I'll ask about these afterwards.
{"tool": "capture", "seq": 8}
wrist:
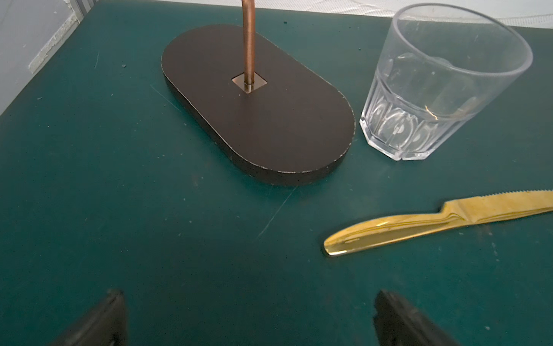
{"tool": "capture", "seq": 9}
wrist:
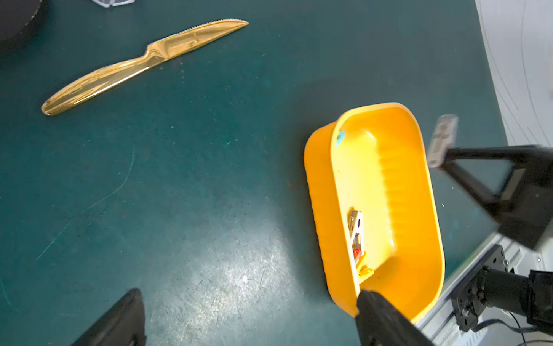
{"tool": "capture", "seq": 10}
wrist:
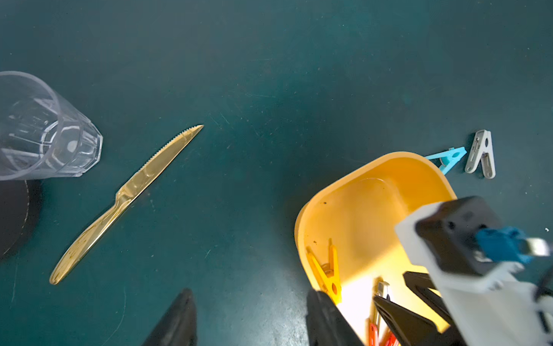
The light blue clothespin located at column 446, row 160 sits 33.5 cm from the camera.
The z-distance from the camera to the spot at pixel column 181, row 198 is 28.3 cm.
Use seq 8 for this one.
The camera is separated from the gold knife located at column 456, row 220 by 19.8 cm.
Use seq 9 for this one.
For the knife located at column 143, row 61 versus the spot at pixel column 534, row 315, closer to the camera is the knife located at column 143, row 61.
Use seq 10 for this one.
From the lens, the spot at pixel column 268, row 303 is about 28.7 cm away.
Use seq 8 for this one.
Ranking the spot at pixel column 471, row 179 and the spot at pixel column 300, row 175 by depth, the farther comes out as the spot at pixel column 471, row 179.
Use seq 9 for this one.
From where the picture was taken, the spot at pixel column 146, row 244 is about 22.7 cm away.
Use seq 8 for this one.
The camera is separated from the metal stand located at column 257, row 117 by 21.4 cm.
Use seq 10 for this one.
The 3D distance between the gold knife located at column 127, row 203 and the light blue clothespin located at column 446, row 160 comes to 38.3 cm.
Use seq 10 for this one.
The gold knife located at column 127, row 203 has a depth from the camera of 27.1 cm.
